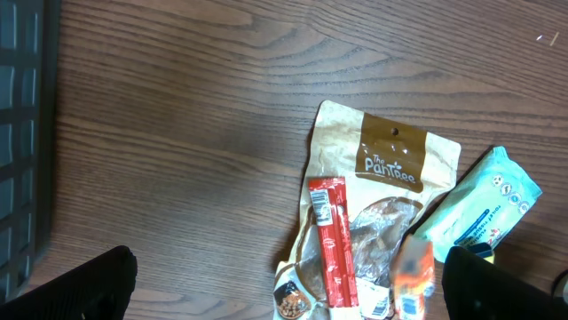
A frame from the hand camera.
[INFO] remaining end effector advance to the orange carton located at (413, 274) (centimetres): 12
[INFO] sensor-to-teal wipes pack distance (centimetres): 29
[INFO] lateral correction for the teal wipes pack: right
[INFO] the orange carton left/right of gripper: right
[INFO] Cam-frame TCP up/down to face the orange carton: down
